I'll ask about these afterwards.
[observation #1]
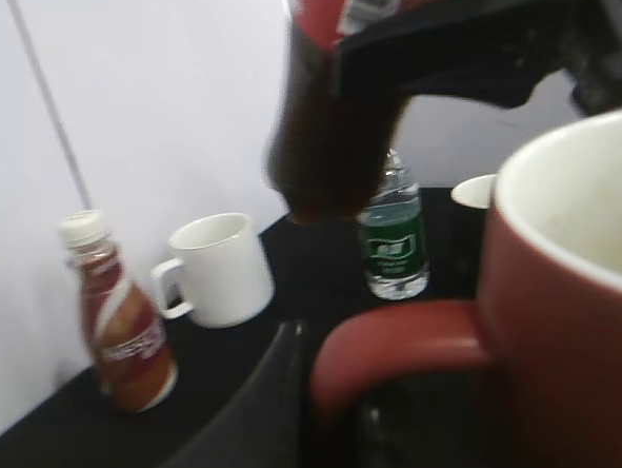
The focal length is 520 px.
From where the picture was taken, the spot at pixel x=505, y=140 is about 0.702 m away.
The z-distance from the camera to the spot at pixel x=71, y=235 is 0.363 m.
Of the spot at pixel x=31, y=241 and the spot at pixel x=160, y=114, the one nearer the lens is the spot at pixel x=31, y=241.
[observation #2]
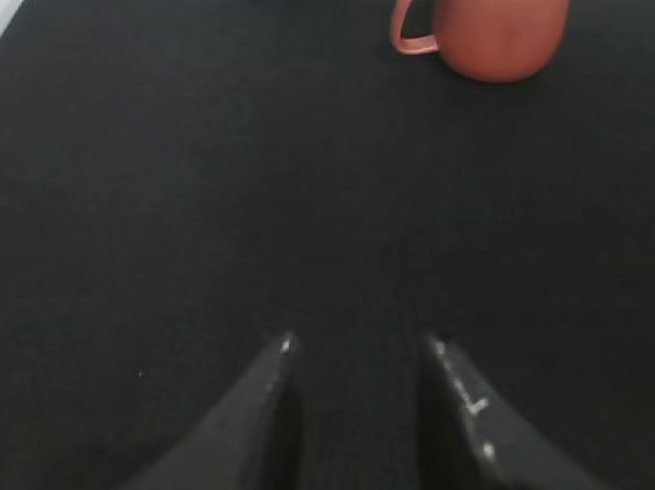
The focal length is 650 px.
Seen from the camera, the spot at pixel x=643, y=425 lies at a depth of 0.282 m.
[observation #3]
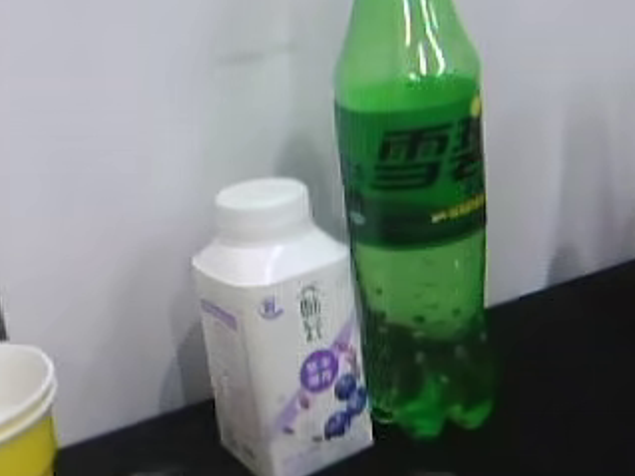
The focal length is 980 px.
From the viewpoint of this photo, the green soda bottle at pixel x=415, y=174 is 0.389 m away.
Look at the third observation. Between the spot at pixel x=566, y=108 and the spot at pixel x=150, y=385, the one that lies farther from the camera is the spot at pixel x=566, y=108.
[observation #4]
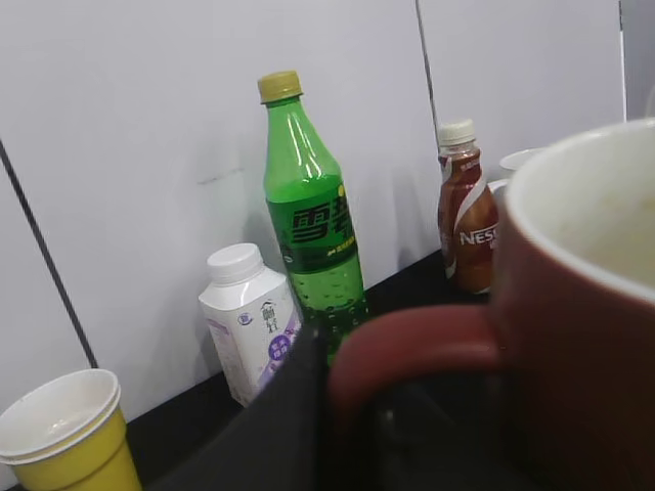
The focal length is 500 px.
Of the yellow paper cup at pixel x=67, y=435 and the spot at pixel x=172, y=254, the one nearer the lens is the yellow paper cup at pixel x=67, y=435.
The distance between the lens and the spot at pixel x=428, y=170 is 0.557 m.
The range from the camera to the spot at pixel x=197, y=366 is 0.422 m.
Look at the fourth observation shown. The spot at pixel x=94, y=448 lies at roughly 0.279 m from the camera.
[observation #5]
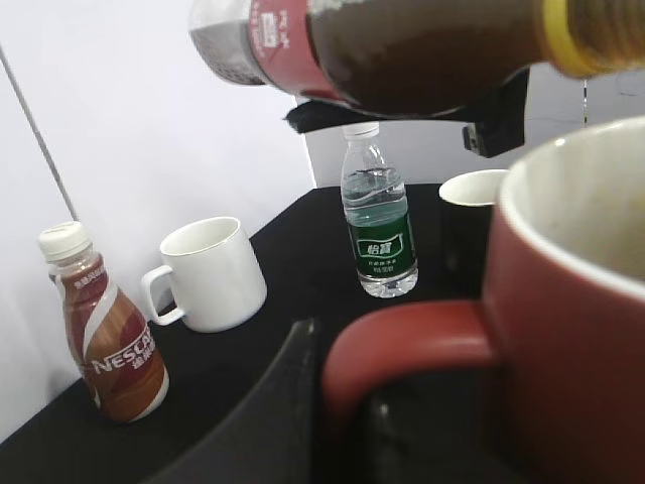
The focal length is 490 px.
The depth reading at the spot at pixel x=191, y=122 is 0.594 m.
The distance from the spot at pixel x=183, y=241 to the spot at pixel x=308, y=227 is 0.211 m.
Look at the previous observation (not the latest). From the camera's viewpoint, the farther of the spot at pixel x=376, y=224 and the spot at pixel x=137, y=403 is the spot at pixel x=376, y=224.
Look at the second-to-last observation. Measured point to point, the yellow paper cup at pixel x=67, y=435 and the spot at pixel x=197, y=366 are 0.157 m apart.
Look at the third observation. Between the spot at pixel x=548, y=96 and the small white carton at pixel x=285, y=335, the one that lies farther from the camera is the spot at pixel x=548, y=96.
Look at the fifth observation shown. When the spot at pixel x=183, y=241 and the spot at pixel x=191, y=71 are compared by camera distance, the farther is the spot at pixel x=191, y=71.
